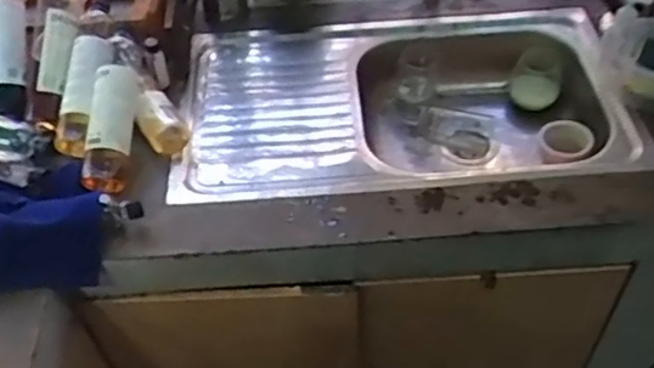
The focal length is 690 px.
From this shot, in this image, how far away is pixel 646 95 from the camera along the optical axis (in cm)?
112.4

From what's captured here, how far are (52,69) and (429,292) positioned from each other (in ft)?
2.322

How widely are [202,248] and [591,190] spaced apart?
575mm

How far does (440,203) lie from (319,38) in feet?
1.577

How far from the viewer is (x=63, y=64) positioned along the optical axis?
1136 mm

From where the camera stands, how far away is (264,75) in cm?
131.1

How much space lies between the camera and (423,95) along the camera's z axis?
1354 millimetres

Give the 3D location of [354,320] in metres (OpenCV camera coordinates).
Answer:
(0.045, 0.222, 1.128)

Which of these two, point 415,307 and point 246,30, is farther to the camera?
point 246,30

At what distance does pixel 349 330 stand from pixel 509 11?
0.689 meters

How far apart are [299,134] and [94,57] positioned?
14.08 inches

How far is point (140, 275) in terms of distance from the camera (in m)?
1.019

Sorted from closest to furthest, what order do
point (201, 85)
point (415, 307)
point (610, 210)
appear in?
point (610, 210) < point (415, 307) < point (201, 85)

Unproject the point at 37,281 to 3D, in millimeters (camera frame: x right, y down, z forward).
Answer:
(-413, 139, 987)

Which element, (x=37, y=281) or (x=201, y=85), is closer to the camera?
(x=37, y=281)

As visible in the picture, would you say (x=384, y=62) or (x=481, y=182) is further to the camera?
(x=384, y=62)

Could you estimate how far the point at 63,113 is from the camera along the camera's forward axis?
1.101m

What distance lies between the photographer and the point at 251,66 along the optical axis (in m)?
1.329

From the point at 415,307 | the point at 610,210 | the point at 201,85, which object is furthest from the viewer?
the point at 201,85

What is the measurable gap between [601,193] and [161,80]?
0.736 m

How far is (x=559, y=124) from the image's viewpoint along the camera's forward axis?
3.893 ft

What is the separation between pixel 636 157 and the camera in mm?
1065

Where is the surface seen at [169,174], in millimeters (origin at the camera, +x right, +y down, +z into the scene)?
(-248, -15, 1088)
